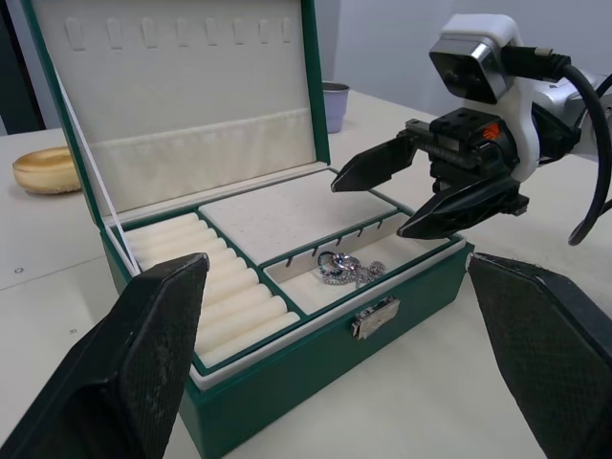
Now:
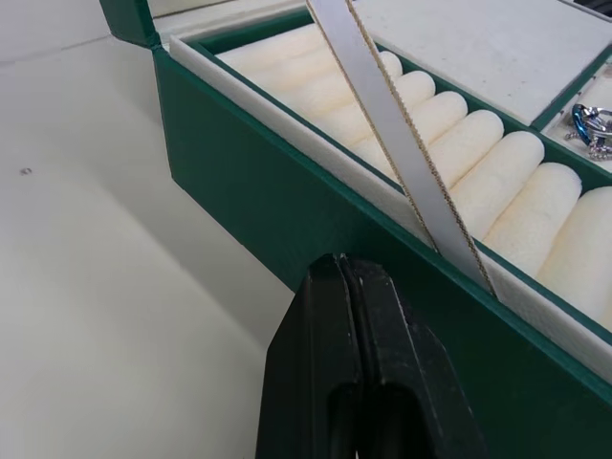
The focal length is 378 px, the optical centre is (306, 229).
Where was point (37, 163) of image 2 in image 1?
[84, 327]
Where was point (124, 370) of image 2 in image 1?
out of view
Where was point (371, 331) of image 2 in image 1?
on the gripper
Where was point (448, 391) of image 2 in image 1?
on the gripper
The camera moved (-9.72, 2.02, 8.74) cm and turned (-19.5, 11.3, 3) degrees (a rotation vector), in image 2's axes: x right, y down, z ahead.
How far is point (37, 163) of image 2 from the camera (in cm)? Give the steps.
Same point in image 1: (84, 327)
Lens distortion: small
Without the rotation = (84, 327) rotated by (19.5, -11.3, -3) degrees = (-17, 215)
Disparity in x = -17 - 37 = -54 px
Pixels from centre = -17 - 306 = -323 px
Depth = (focal length · move right - pixels from centre · move ahead) / disparity = (378 · (-9.72) - (-323) · 8.74) / (-54) = (-3674.16 - (-2823.02)) / (-54) = -851.14 / (-54) = 15.8 cm
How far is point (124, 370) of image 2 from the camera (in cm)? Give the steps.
Same point in image 1: out of view, so can't triangulate
Estimated depth ≈ 11.4 cm
